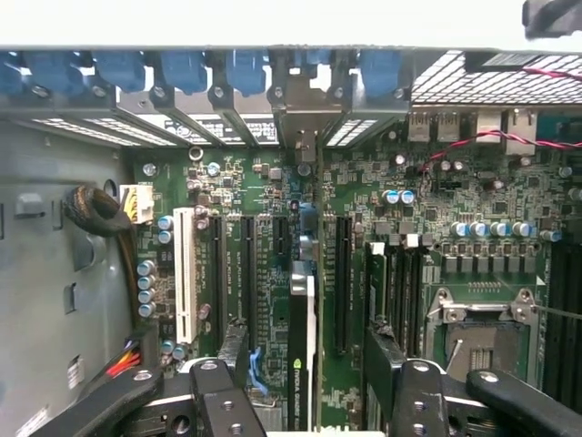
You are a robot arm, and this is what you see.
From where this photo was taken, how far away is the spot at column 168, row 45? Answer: ~82 millimetres
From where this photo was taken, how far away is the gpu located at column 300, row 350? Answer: ~168 millimetres
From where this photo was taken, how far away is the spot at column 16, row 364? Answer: ~144 millimetres
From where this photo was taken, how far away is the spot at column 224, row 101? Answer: ~123 millimetres
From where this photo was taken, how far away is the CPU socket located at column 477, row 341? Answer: ~239 millimetres
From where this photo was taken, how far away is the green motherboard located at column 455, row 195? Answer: ~233 millimetres
